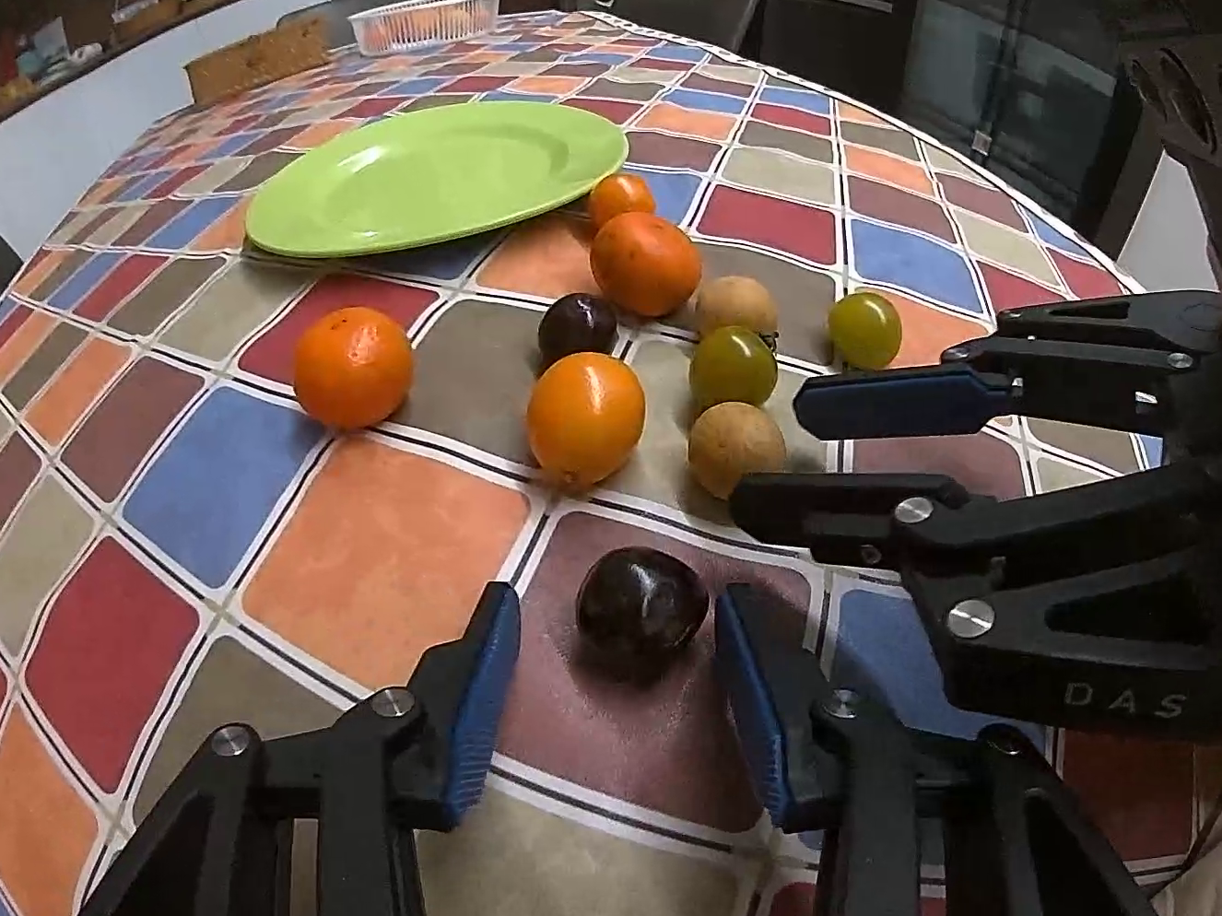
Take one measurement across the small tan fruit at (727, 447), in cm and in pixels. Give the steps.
Real size ~ 2.5 cm
Edge pixels: (689, 467), (775, 424)
Size in the image = sqrt((775 - 689)**2 + (467 - 424)**2) = 96 px
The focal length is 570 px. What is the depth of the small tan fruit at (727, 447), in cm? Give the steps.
Depth = focal length * real size / size in the image = 570 * 2.5 / 96 = 14.8 cm
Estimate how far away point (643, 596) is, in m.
0.114
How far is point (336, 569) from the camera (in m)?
0.138
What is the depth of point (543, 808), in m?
0.103
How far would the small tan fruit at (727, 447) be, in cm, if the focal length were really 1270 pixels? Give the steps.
Depth = focal length * real size / size in the image = 1270 * 2.5 / 96 = 33.1 cm
